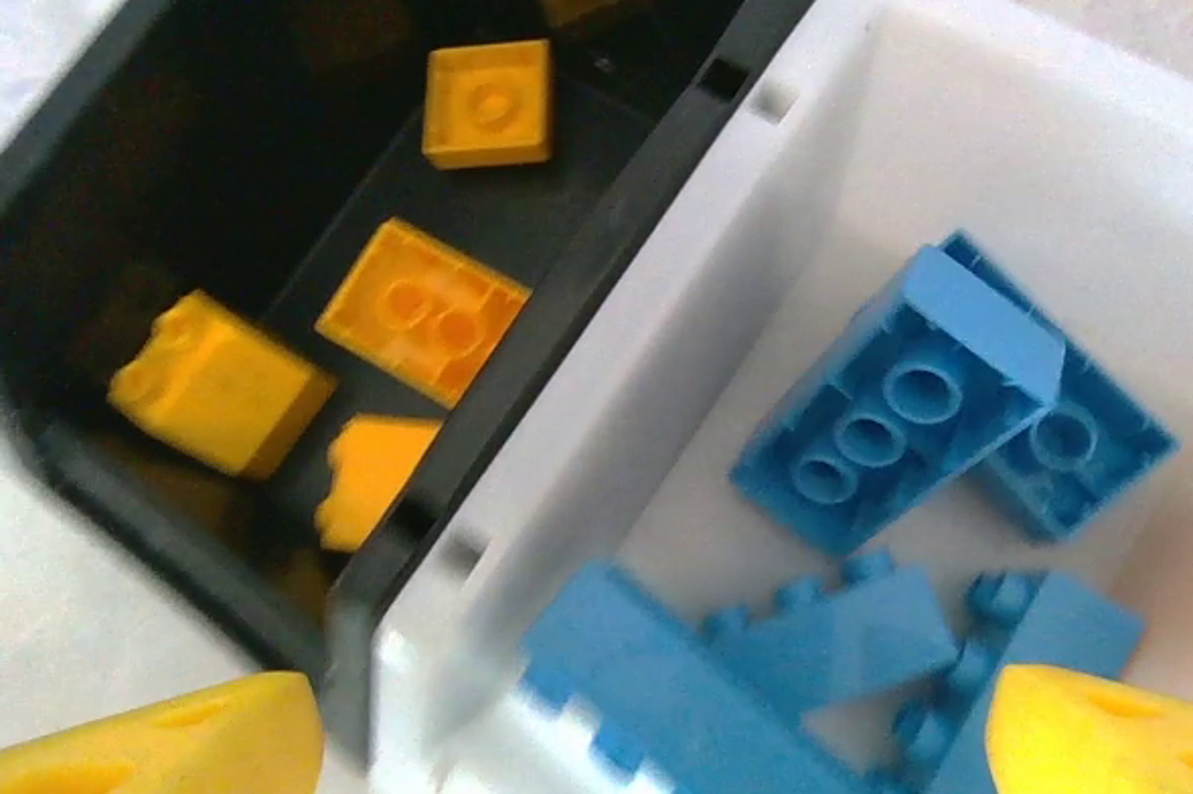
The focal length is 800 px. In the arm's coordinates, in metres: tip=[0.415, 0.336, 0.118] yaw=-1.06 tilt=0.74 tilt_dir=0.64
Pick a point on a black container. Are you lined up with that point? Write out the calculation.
Black container: pixel (223, 150)
Where the gripper would land if lowered straight down: (675, 691)
Gap right in the image ≈ -0.105 m
Gap up in the image ≈ 0.118 m
Image right, in the arm's axes = (cos(yaw), sin(yaw)) = (cos(-1.06), sin(-1.06)) = (0.489, -0.872)
Image up, in the arm's axes = (-sin(yaw), cos(yaw)) = (0.872, 0.489)
Move = gap right × image right + gap up × image up = -0.105 × (0.489, -0.872) + 0.118 × (0.872, 0.489) = (0.052, 0.149) m
Goal = tip + move = (0.415, 0.336) + (0.052, 0.149) = (0.467, 0.485) m
Length of the move = √(0.052² + 0.149²) = 0.158 m
Lined up (within 0.02 m)? 0.158 ≥ 0.02, so no
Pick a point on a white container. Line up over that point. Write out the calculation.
White container: pixel (924, 110)
Where the gripper would land if lowered straight down: (675, 691)
Gap right in the image ≈ 0.048 m
Gap up in the image ≈ 0.102 m
Image right, in the arm's axes = (cos(yaw), sin(yaw)) = (cos(-1.06), sin(-1.06)) = (0.489, -0.872)
Image up, in the arm's axes = (-sin(yaw), cos(yaw)) = (0.872, 0.489)
Move = gap right × image right + gap up × image up = 0.048 × (0.489, -0.872) + 0.102 × (0.872, 0.489) = (0.112, 0.008) m
Goal = tip + move = (0.415, 0.336) + (0.112, 0.008) = (0.527, 0.344) m
Length of the move = √(0.112² + 0.008²) = 0.112 m
Lined up already (within 0.02 m)? 0.112 ≥ 0.02, so no
